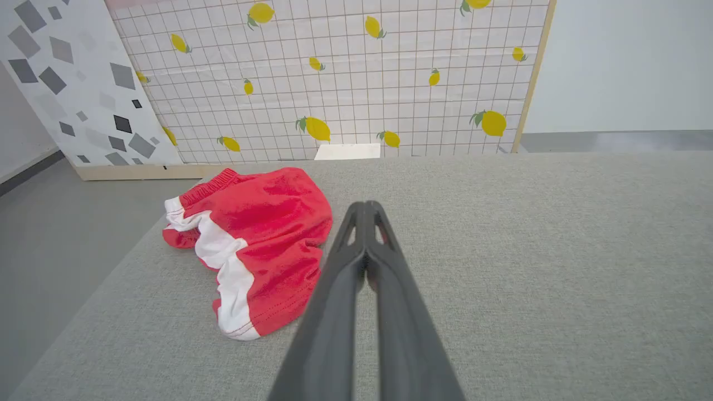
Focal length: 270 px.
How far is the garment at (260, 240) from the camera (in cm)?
28.4
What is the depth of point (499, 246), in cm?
27.0
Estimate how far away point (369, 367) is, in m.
0.20
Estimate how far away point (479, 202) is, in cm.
33.0
